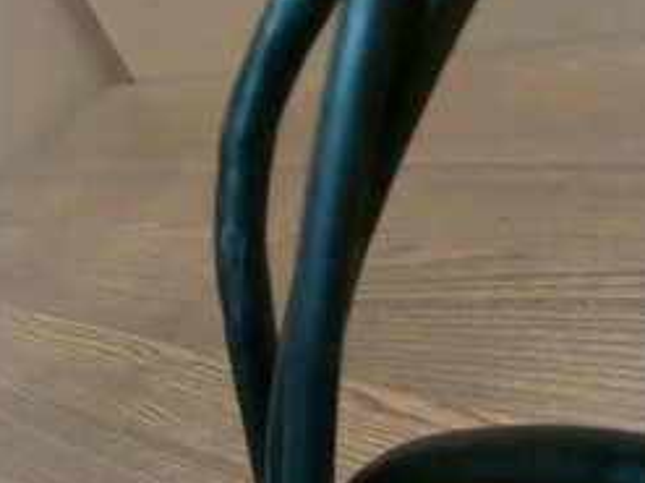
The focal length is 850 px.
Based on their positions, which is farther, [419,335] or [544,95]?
[544,95]

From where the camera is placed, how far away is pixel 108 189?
87.9 centimetres

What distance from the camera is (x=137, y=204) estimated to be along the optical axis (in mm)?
820

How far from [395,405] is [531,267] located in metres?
0.124

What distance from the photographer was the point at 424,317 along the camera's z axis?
0.523 metres

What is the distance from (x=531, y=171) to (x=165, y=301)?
0.293 metres

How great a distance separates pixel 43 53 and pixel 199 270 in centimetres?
54.9

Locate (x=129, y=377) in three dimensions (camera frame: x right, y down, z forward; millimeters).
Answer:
(-137, 97, 605)

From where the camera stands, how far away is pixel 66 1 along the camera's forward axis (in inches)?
43.46

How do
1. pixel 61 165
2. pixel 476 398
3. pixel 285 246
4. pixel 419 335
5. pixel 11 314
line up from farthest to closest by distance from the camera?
1. pixel 61 165
2. pixel 11 314
3. pixel 285 246
4. pixel 419 335
5. pixel 476 398

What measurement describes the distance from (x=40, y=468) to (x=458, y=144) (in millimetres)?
385

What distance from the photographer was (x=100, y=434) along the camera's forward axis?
1.863ft

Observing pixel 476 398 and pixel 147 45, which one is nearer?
pixel 476 398

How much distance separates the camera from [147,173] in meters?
0.873

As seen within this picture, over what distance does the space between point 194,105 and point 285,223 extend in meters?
0.335

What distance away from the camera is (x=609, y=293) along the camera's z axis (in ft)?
1.553

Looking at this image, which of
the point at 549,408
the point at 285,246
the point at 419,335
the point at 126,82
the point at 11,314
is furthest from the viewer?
the point at 126,82

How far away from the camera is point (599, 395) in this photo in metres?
0.421

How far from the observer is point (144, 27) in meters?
1.033

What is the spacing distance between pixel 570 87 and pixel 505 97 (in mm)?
54

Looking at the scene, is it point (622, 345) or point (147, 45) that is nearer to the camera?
point (622, 345)

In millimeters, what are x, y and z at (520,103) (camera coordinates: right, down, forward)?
(158, -109, 672)

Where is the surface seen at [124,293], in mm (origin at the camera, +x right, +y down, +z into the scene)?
(-163, 43, 702)
